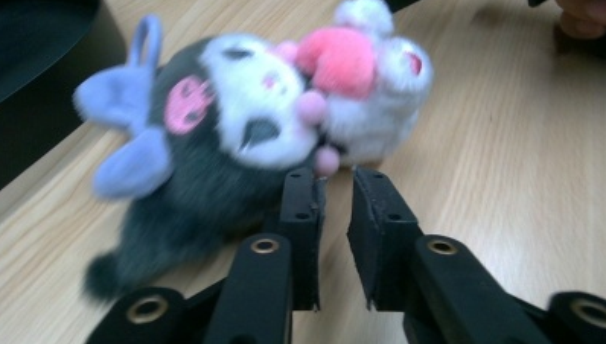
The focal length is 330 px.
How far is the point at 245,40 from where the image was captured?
120 millimetres

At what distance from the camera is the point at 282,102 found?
0.107 m

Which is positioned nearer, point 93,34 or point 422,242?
point 422,242

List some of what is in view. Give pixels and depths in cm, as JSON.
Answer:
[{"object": "plush", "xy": [245, 124], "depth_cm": 10.4}]

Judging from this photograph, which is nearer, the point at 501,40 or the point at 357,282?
the point at 357,282

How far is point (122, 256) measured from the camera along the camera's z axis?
0.105 metres

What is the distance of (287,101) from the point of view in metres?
0.107

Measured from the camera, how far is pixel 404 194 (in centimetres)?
13.7

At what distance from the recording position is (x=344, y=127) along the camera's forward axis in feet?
0.371

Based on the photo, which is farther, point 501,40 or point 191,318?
point 501,40

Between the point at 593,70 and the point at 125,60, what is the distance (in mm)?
257

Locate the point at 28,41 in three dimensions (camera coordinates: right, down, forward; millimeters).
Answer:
(-165, -78, 198)

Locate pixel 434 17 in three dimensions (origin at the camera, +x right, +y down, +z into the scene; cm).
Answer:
(8.4, -9.8, 21.1)

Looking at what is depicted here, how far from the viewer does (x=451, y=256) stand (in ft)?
0.214

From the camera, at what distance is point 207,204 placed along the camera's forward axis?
0.341ft

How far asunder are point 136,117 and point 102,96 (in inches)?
0.59

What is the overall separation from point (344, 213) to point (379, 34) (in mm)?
68
